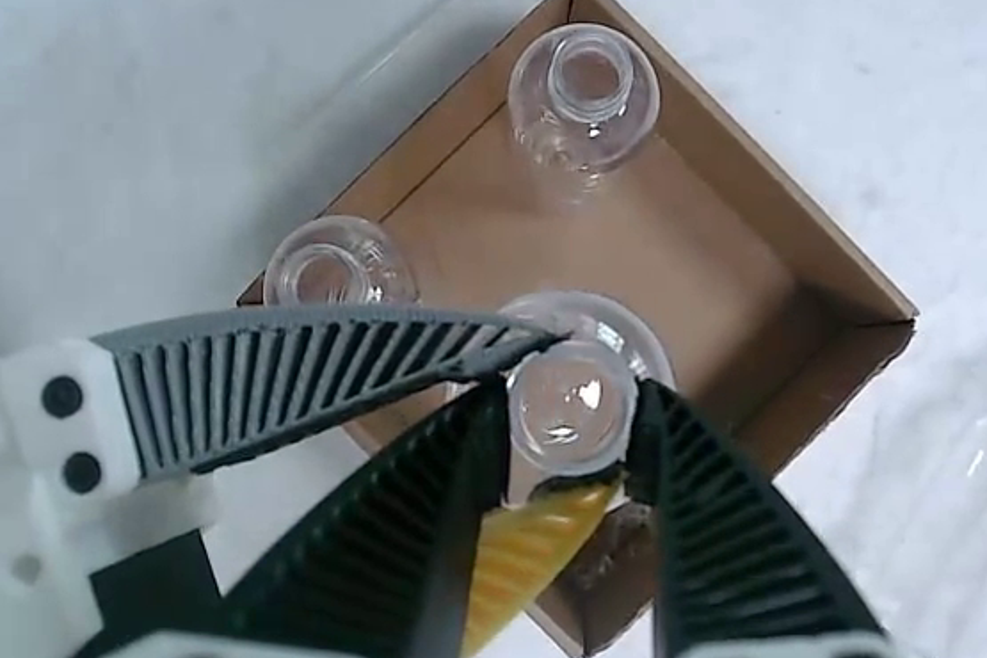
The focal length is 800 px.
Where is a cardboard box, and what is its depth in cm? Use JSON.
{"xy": [769, 308], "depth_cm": 30.7}
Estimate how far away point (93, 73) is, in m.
0.296
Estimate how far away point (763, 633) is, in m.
0.081
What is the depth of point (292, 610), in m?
0.084
